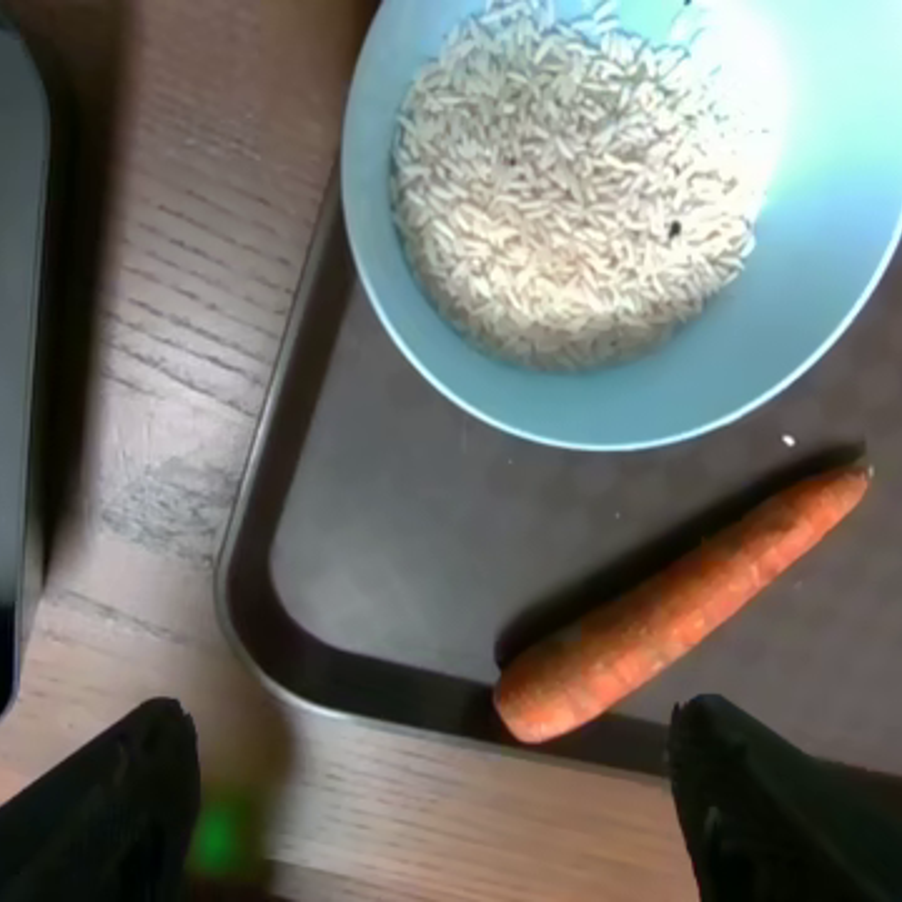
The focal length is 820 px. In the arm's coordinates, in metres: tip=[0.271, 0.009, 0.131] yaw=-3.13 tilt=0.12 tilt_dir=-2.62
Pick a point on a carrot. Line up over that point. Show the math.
Carrot: at (575, 675)
Spot straight below the gripper: (369, 378)
Offset right in the image ≈ 0.059 m
Offset up in the image ≈ -0.087 m
Image right, in the arm's axes = (cos(yaw), sin(yaw)) = (cos(-3.13), sin(-3.13)) = (-1.000, -0.012)
Image up, in the arm's axes = (-sin(yaw), cos(yaw)) = (0.012, -1.000)
Move = offset right × image right + offset up × image up = 0.059 × (-1.000, -0.012) + (-0.087) × (0.012, -1.000) = (-0.060, 0.086) m
New position = tip + move = (0.271, 0.009) + (-0.060, 0.086) = (0.211, 0.095) m
Distance to move = √((-0.060)² + 0.086²) = 0.105 m
Already lined up (within 0.02 m)? 0.105 ≥ 0.02, so no
